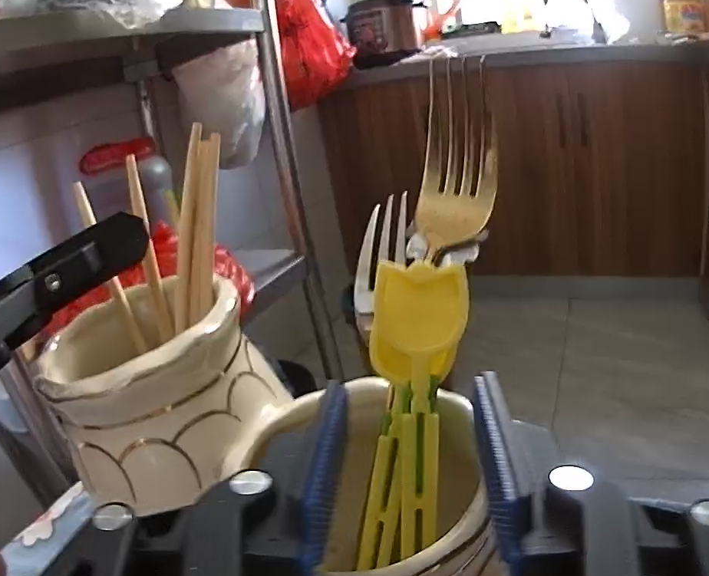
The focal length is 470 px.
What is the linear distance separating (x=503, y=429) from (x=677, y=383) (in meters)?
1.142

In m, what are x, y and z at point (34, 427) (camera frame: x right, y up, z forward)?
(-0.341, -0.145, 0.398)

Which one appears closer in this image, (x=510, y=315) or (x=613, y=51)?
(x=613, y=51)

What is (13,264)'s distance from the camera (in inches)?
26.76

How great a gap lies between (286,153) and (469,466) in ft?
2.352

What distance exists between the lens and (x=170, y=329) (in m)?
0.183

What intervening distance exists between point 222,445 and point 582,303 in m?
1.447

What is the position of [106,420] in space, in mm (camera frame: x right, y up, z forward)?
(-74, -39, 123)

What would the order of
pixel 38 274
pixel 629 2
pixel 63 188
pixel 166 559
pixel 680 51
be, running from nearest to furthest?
pixel 166 559
pixel 38 274
pixel 63 188
pixel 680 51
pixel 629 2

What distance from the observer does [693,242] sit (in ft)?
3.714

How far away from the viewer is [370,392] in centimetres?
15.2

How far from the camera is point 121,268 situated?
5.82 inches

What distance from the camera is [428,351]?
124mm

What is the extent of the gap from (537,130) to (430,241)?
1.258m

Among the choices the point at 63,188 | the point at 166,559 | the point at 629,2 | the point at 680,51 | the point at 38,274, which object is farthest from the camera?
the point at 629,2

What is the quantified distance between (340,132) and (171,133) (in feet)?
2.229

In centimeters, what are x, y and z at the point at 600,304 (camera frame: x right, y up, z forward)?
(76.2, -5.6, 133.5)

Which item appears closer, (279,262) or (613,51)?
(279,262)

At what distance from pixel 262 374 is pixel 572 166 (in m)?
1.299

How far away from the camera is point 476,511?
0.099 m

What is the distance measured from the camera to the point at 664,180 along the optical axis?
3.629 ft

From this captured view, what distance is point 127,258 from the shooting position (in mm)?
149
